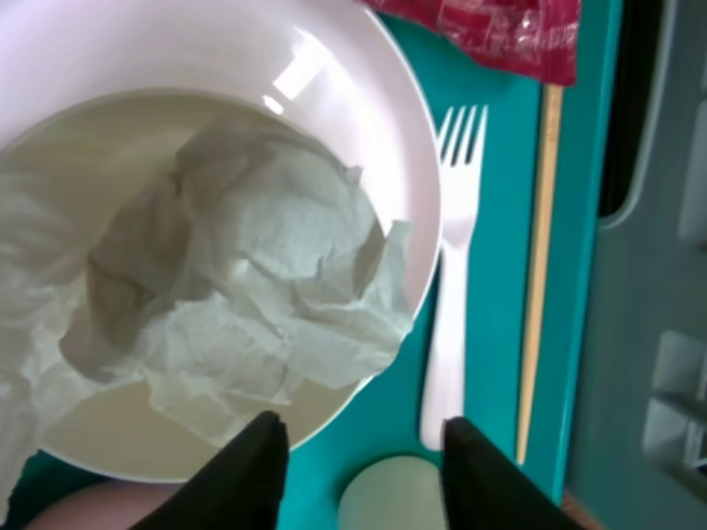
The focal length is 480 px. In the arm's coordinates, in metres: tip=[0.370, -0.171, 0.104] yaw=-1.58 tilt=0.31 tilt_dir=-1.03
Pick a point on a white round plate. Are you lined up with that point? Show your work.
White round plate: at (2, 61)
Where the gripper would land: (325, 351)
Offset right in the image ≈ -0.085 m
Offset up in the image ≈ 0.077 m
Image right, in the arm's axes = (cos(yaw), sin(yaw)) = (cos(-1.58), sin(-1.58)) = (-0.009, -1.000)
Image up, in the arm's axes = (-sin(yaw), cos(yaw)) = (1.000, -0.009)
Move = offset right × image right + offset up × image up = -0.085 × (-0.009, -1.000) + 0.077 × (1.000, -0.009) = (0.078, 0.084) m
Goal = tip + move = (0.370, -0.171) + (0.078, 0.084) = (0.448, -0.087) m
Distance to move = √(0.078² + 0.084²) = 0.115 m
Lined up (within 0.02 m)? 0.115 ≥ 0.02, so no
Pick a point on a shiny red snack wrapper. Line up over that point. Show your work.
Shiny red snack wrapper: at (516, 34)
Where the gripper would land: (325, 351)
Offset right in the image ≈ 0.075 m
Offset up in the image ≈ 0.089 m
Image right, in the arm's axes = (cos(yaw), sin(yaw)) = (cos(-1.58), sin(-1.58)) = (-0.009, -1.000)
Image up, in the arm's axes = (-sin(yaw), cos(yaw)) = (1.000, -0.009)
Move = offset right × image right + offset up × image up = 0.075 × (-0.009, -1.000) + 0.089 × (1.000, -0.009) = (0.088, -0.076) m
Goal = tip + move = (0.370, -0.171) + (0.088, -0.076) = (0.458, -0.247) m
Distance to move = √(0.088² + (-0.076)²) = 0.116 m
Lined up already (within 0.02 m)? 0.116 ≥ 0.02, so no
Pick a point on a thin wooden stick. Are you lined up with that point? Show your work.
Thin wooden stick: at (551, 103)
Where the gripper would land: (325, 351)
Offset right in the image ≈ 0.105 m
Offset up in the image ≈ 0.068 m
Image right, in the arm's axes = (cos(yaw), sin(yaw)) = (cos(-1.58), sin(-1.58)) = (-0.009, -1.000)
Image up, in the arm's axes = (-sin(yaw), cos(yaw)) = (1.000, -0.009)
Move = offset right × image right + offset up × image up = 0.105 × (-0.009, -1.000) + 0.068 × (1.000, -0.009) = (0.067, -0.106) m
Goal = tip + move = (0.370, -0.171) + (0.067, -0.106) = (0.437, -0.277) m
Distance to move = √(0.067² + (-0.106)²) = 0.125 m
Lined up (within 0.02 m)? 0.125 ≥ 0.02, so no
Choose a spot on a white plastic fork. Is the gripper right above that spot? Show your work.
White plastic fork: at (460, 159)
Where the gripper would land: (325, 351)
Offset right in the image ≈ 0.066 m
Offset up in the image ≈ 0.046 m
Image right, in the arm's axes = (cos(yaw), sin(yaw)) = (cos(-1.58), sin(-1.58)) = (-0.009, -1.000)
Image up, in the arm's axes = (-sin(yaw), cos(yaw)) = (1.000, -0.009)
Move = offset right × image right + offset up × image up = 0.066 × (-0.009, -1.000) + 0.046 × (1.000, -0.009) = (0.045, -0.066) m
Goal = tip + move = (0.370, -0.171) + (0.045, -0.066) = (0.415, -0.237) m
Distance to move = √(0.045² + (-0.066)²) = 0.080 m
Lined up (within 0.02 m)? 0.080 ≥ 0.02, so no
